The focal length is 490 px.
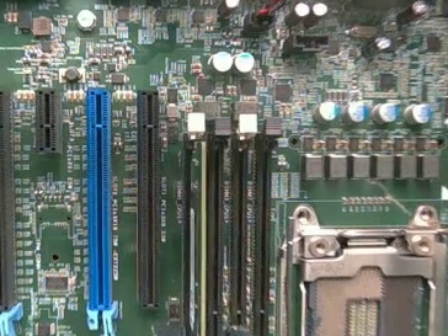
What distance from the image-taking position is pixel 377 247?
21.8 cm

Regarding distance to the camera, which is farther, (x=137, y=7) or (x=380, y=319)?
(x=380, y=319)

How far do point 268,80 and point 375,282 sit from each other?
3.93 inches

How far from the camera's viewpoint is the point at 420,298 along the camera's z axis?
0.738ft

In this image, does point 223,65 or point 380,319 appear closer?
point 223,65

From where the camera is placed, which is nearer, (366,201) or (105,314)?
(105,314)

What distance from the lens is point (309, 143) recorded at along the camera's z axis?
0.705 feet

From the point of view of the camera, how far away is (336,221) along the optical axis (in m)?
0.219

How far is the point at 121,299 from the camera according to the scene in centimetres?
20.4

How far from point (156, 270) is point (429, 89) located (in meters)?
0.143

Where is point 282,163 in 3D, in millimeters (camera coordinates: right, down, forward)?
(25, -1, 213)

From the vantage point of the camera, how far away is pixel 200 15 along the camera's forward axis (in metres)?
0.204

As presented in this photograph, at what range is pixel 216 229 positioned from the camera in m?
0.208

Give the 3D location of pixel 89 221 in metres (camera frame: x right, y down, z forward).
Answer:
(-0.055, 0.022, 0.193)

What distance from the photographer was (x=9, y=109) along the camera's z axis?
0.624 feet

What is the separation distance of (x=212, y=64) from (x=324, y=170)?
66 mm

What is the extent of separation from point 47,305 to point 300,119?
135 millimetres

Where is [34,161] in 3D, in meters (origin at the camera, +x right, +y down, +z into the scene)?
(-0.079, -0.003, 0.195)

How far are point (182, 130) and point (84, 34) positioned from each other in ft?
0.187

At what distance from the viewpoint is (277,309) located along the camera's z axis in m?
0.214

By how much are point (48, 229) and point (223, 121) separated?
0.086 m
